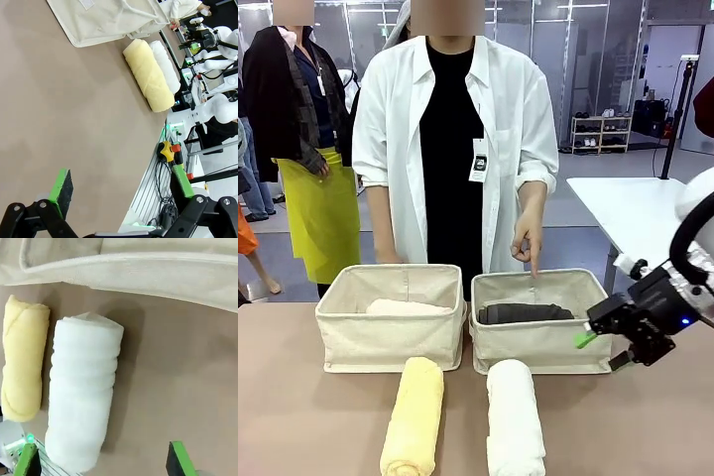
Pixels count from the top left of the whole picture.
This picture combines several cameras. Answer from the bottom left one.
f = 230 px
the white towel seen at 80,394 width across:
3.1 in
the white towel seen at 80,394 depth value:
10.6 in
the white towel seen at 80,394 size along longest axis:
8.7 in
